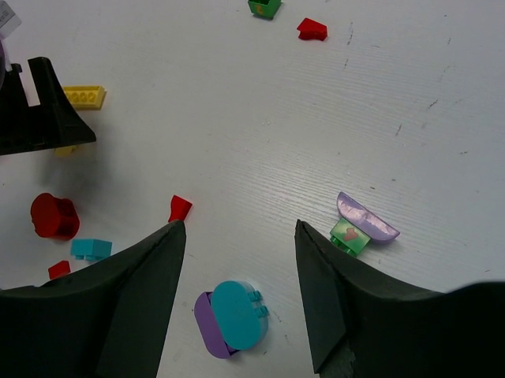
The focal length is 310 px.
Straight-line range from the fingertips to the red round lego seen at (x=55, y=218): 13 in.
